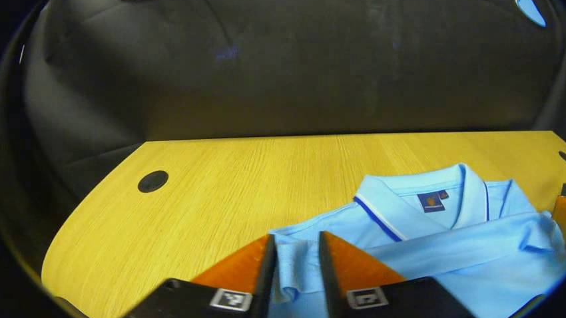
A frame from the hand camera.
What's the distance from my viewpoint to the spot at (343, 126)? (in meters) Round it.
approximately 0.32 meters
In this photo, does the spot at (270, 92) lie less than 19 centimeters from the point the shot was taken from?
no
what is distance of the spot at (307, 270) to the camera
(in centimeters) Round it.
approximately 13 centimeters
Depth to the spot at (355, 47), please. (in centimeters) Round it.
approximately 23 centimeters
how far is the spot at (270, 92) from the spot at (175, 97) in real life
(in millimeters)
approximately 158 millimeters
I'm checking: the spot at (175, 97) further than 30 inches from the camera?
no
